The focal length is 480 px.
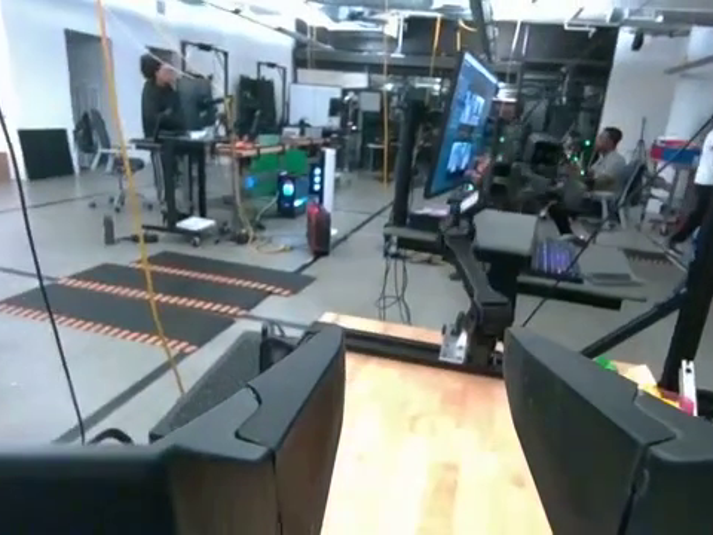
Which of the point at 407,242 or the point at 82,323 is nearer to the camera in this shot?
the point at 407,242

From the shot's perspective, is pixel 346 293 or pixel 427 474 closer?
pixel 427 474

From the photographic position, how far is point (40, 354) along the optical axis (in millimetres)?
2636

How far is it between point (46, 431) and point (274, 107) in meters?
4.246

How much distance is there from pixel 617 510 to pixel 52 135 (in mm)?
7123

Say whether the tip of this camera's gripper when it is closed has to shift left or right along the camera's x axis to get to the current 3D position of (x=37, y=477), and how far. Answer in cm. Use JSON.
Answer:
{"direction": "left", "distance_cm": 4.0}

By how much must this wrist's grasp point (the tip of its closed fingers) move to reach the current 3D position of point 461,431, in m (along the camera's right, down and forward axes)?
(0.159, 0.253, 0.681)

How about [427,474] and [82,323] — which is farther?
[82,323]

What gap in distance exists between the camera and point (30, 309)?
10.276 feet

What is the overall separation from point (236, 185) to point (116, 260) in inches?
66.36

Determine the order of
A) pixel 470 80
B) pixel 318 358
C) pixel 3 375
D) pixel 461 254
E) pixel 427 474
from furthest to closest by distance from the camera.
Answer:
pixel 3 375, pixel 470 80, pixel 461 254, pixel 427 474, pixel 318 358

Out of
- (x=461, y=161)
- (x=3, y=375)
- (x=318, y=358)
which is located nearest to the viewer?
(x=318, y=358)

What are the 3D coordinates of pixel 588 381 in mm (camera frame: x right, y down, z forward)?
(37, 18, 74)

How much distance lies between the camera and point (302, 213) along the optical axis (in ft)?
19.512

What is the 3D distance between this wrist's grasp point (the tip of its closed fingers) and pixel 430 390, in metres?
0.840

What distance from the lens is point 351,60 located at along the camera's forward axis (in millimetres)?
5401

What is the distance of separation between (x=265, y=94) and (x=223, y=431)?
5763mm

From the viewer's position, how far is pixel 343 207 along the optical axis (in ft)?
18.962

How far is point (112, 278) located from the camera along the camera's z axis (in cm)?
370.9

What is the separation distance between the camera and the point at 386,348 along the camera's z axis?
3.410 ft

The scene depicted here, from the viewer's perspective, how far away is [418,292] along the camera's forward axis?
3.772 m

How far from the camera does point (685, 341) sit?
847mm

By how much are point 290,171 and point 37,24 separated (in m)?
3.287

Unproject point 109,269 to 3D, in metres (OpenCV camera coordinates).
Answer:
(-1.938, 0.018, 3.877)

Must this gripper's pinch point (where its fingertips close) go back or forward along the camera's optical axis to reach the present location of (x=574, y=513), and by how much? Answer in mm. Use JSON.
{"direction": "back", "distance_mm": 35}

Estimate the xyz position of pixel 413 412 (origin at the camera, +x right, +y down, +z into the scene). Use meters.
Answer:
(0.101, 0.254, 0.838)

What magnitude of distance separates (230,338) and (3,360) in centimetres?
112.9
